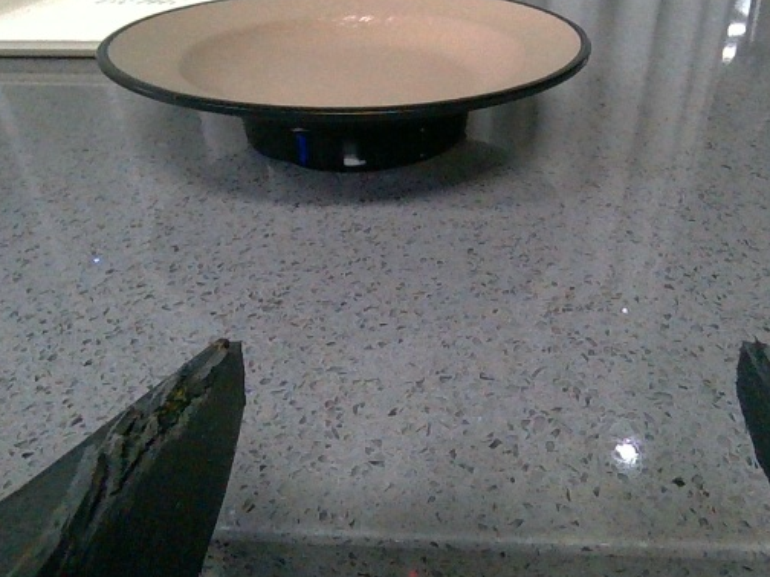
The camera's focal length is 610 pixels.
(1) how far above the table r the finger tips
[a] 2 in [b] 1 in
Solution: [a] 2 in
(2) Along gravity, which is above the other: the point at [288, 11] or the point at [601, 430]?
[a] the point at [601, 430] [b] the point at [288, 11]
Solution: [b] the point at [288, 11]
